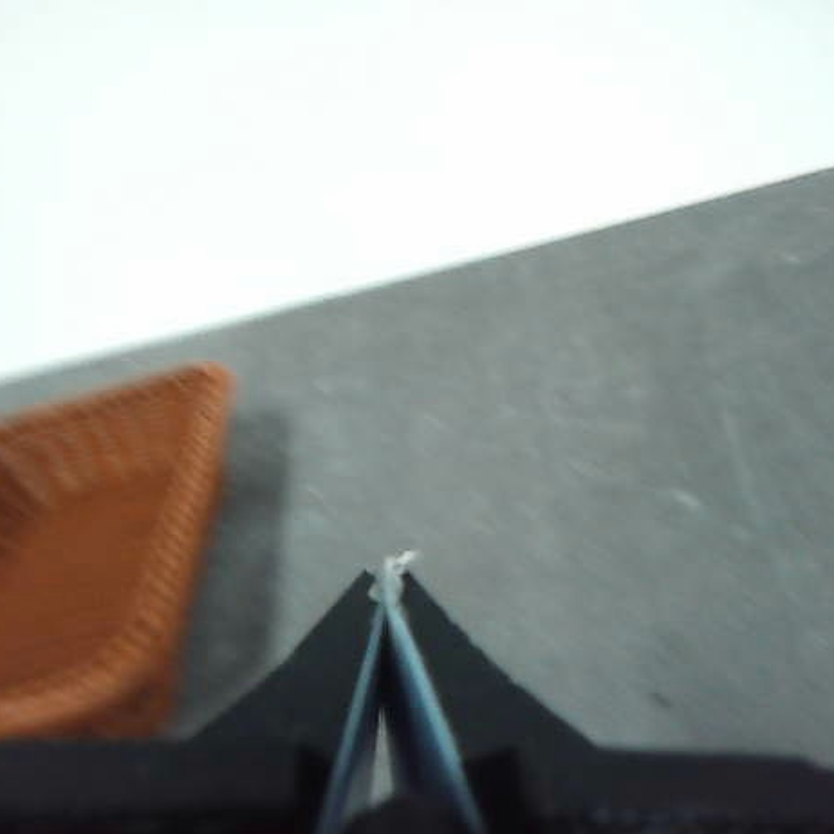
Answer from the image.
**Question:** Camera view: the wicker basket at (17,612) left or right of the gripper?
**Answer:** left

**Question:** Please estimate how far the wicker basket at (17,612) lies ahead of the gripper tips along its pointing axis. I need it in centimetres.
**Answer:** 28.1 cm

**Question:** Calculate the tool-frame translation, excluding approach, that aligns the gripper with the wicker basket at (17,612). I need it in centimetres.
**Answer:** 21.4 cm left / 19.3 cm down

